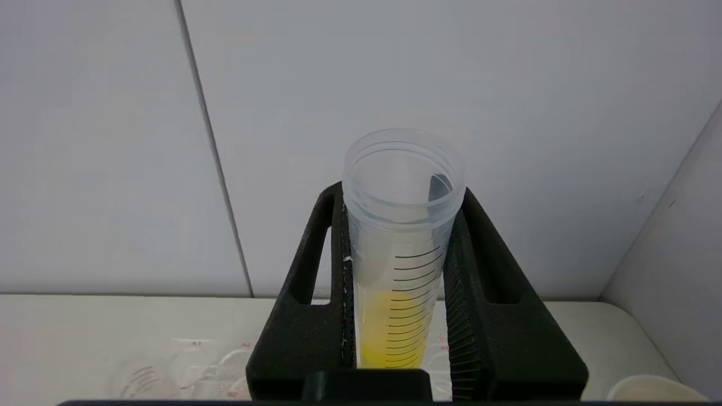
Query: Who is nearer to the camera, the yellow tube @ <395, 270> or the surface at <559, 40>?
Result: yellow tube @ <395, 270>
Query: Depth to the surface at <123, 196>, please. Report lengths in mm. Number only.
Result: 327
Query: How far away from the viewer does the surface at <20, 154> sit in mm? Number only.
Result: 300
Query: Give the depth of the surface at <635, 157> relative to the camera. Report lengths in mm. Number only.
Result: 309
Query: From the camera, how far is the surface at <575, 34> in mm? Number only.
Result: 249
